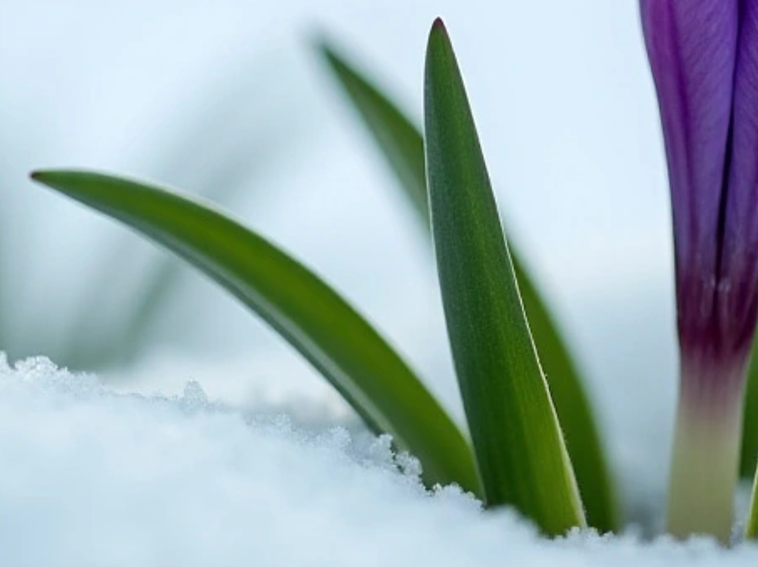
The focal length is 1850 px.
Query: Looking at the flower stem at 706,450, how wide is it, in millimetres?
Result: 6 mm
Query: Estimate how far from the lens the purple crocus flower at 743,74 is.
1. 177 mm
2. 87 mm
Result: 1
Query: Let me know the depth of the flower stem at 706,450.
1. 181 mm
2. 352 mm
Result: 1
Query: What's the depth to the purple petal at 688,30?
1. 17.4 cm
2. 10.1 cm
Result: 1
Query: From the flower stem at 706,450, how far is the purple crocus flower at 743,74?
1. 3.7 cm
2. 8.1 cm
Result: 1
